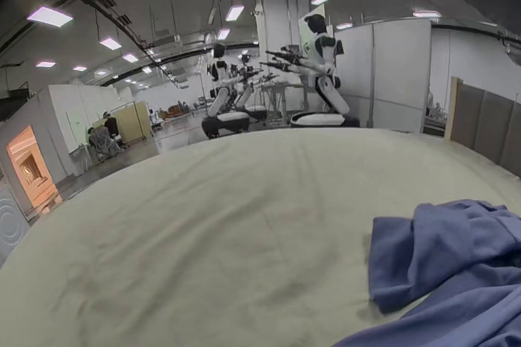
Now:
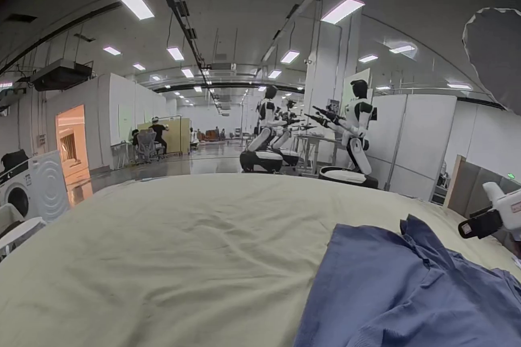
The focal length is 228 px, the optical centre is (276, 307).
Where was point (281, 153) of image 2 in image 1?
[246, 110]
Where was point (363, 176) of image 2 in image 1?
[340, 116]
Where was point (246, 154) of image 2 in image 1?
[207, 121]
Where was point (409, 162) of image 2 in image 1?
[390, 94]
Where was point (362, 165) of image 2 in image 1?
[338, 105]
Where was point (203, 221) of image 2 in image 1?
[76, 276]
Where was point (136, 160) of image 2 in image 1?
[100, 159]
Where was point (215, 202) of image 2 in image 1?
[113, 217]
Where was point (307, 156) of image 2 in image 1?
[276, 107]
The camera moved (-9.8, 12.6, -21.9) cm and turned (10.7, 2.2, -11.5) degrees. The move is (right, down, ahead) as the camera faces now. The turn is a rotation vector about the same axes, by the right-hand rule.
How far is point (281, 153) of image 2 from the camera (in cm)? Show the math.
In image 1: (246, 110)
Lens distortion: too large to triangulate
Depth ≈ 406.7 cm
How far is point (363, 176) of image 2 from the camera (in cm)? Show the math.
In image 1: (340, 116)
Lens distortion: too large to triangulate
Depth ≈ 233.6 cm
